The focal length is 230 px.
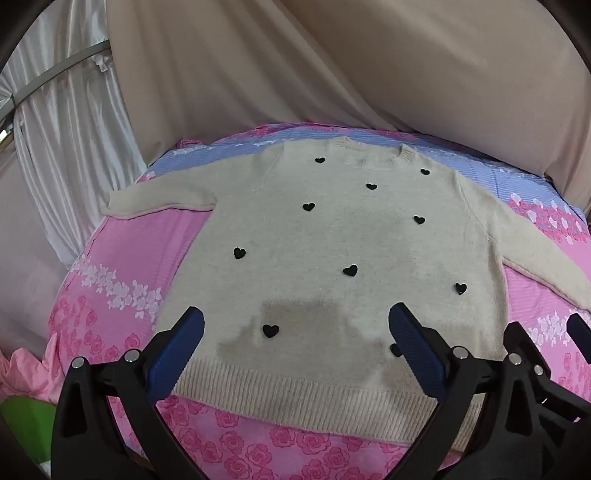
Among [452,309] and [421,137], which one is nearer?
[452,309]

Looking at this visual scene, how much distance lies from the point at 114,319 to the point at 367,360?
388 millimetres

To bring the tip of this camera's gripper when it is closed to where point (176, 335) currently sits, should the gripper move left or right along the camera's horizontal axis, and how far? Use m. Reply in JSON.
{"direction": "left", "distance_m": 0.049}

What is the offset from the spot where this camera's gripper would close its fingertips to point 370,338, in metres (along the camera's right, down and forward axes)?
(0.087, 0.079, 0.112)

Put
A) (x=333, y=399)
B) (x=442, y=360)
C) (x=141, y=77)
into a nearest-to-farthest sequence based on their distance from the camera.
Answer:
(x=442, y=360), (x=333, y=399), (x=141, y=77)

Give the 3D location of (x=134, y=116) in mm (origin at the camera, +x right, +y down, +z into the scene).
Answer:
(-451, -350, 439)

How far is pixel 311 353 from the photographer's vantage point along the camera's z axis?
0.787 ft

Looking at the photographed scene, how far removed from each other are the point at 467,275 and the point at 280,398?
30.0 cm

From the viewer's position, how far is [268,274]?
12.14 inches

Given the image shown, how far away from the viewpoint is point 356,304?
0.889 feet

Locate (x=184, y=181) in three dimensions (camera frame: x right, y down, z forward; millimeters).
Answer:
(-262, -142, 474)

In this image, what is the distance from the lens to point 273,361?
23.6 cm

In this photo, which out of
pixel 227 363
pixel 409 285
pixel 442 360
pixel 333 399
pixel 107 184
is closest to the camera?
pixel 442 360

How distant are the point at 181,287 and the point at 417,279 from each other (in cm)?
33.7

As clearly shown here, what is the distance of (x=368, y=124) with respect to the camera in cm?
54.4

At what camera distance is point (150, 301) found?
292mm

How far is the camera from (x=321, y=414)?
19.0 centimetres

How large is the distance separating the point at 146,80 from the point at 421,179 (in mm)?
727

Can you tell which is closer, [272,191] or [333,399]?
[333,399]

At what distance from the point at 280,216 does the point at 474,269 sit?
1.069 feet

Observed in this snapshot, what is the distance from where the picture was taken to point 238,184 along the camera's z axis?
0.44 m

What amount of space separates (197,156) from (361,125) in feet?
1.49

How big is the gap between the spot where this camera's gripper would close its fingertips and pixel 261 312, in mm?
161

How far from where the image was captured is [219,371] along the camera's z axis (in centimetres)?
22.9

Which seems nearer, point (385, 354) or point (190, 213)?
point (385, 354)

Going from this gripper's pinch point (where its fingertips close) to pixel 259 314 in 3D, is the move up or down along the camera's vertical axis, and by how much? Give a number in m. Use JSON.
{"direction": "down", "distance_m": 0.056}

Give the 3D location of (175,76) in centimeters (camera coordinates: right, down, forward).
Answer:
(-33.4, -45.6, 43.3)
